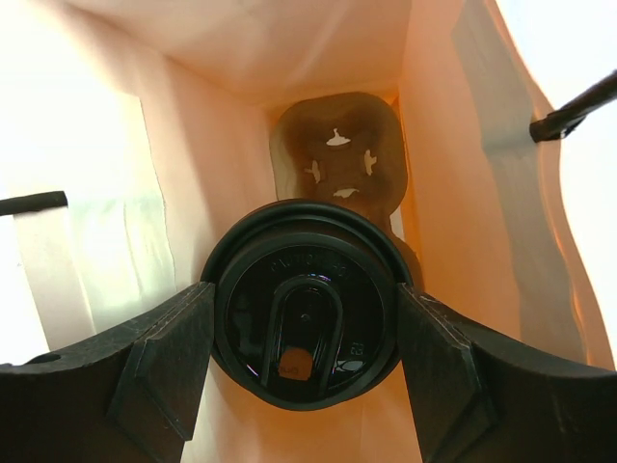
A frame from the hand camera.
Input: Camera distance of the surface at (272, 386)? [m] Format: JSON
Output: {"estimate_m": 0.136}
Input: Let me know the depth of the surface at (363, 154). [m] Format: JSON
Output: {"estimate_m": 0.277}
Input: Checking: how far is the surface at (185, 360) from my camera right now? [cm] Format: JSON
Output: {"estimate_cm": 11.1}
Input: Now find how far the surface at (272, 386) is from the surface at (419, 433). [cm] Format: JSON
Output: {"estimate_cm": 5.2}
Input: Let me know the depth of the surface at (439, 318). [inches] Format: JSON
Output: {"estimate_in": 4.0}
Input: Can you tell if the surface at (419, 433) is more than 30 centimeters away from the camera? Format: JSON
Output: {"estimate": false}
